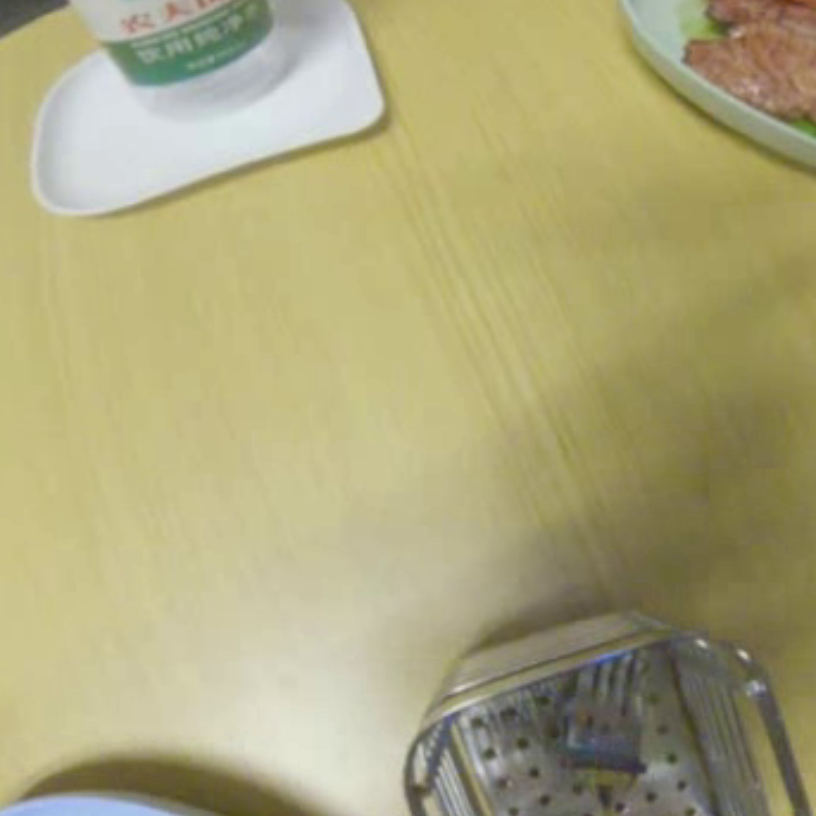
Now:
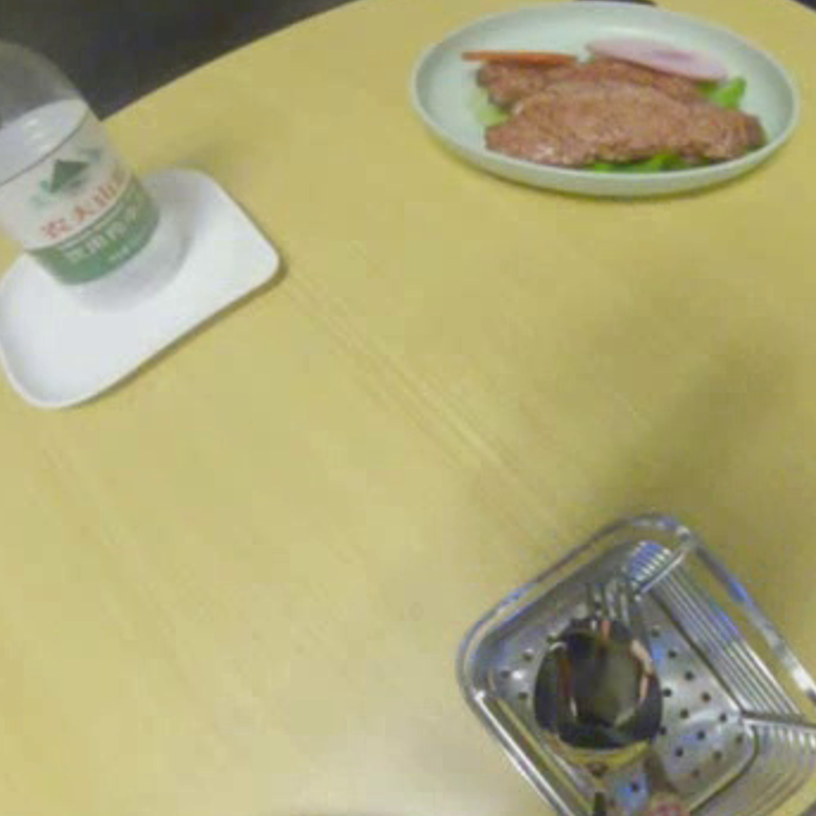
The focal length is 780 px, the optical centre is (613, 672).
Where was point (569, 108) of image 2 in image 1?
[798, 51]
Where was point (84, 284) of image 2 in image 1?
[151, 87]
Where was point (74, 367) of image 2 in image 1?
[104, 174]
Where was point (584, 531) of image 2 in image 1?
[613, 543]
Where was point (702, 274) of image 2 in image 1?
out of view
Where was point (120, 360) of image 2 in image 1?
[156, 178]
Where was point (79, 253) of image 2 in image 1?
[155, 53]
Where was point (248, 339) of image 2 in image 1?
[309, 195]
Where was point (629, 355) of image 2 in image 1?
[741, 352]
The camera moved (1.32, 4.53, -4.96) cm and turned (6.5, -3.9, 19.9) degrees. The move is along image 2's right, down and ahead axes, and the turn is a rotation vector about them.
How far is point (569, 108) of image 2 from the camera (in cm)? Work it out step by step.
In image 1: (798, 51)
Lens distortion: too large to triangulate
Depth by eye: about 27.5 cm
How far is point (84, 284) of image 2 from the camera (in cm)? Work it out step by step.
In image 1: (151, 87)
Lens distortion: too large to triangulate
Depth by eye: about 24.1 cm
